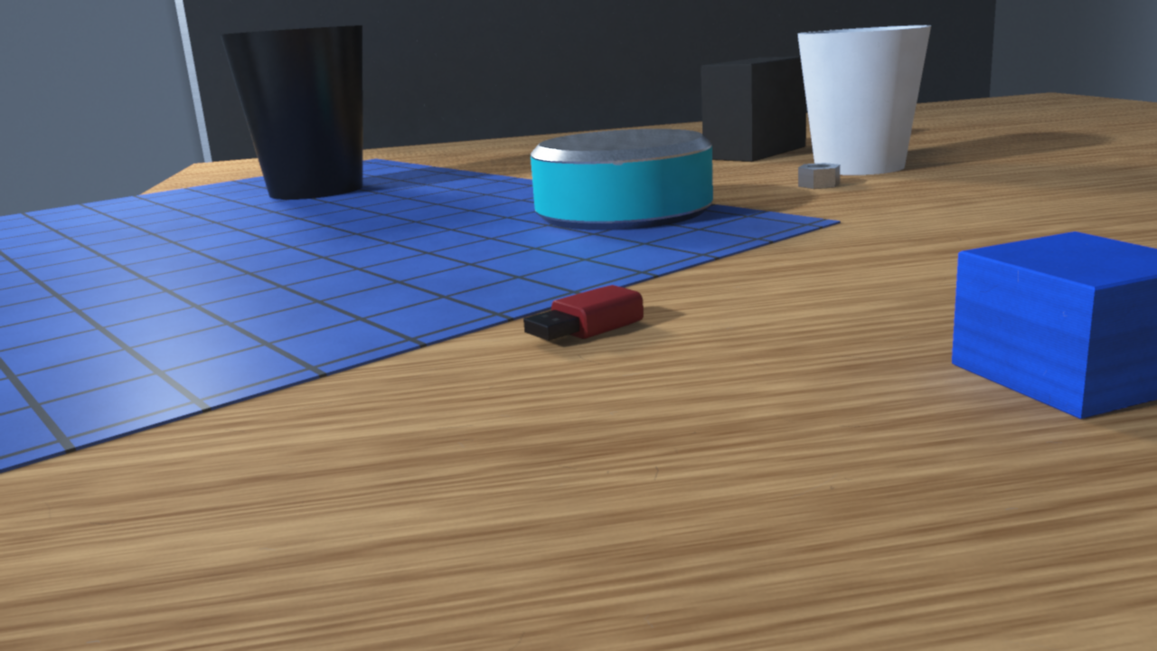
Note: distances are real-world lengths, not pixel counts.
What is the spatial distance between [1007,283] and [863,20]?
0.801 metres

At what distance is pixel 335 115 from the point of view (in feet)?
1.780

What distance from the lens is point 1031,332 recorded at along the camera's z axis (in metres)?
0.214

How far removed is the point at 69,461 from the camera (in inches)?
8.63

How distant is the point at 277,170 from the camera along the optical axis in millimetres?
549

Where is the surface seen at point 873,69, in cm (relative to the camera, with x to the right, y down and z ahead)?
(15.4, -13.3, 49.1)

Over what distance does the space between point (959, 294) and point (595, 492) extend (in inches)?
4.33

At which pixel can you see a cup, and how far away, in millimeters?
(303, 107), 532 millimeters

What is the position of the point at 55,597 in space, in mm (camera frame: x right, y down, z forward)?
(-91, 47, 164)

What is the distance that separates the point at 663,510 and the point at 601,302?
4.32 inches

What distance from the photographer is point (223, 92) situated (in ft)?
2.842

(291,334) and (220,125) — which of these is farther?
(220,125)

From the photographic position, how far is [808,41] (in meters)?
0.507

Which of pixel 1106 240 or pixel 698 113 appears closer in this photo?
pixel 1106 240

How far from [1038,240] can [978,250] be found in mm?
18

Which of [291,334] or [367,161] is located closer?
[291,334]

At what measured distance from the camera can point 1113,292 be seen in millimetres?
198

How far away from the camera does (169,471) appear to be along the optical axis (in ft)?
0.691
